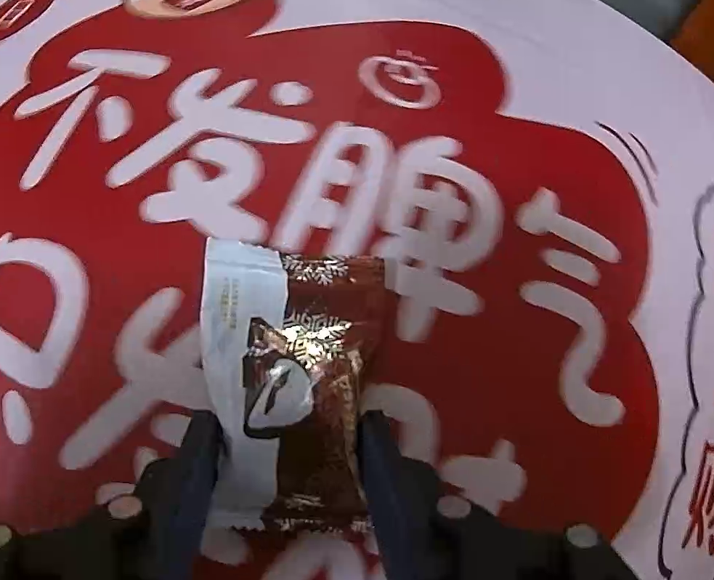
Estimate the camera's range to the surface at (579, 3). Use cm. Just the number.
24.8

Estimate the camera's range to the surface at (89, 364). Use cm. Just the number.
12.6

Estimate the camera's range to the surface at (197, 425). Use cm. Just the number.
10.1

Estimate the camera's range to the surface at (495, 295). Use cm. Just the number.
15.5

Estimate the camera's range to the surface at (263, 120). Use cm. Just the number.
16.7

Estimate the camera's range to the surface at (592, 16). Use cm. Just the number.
24.4

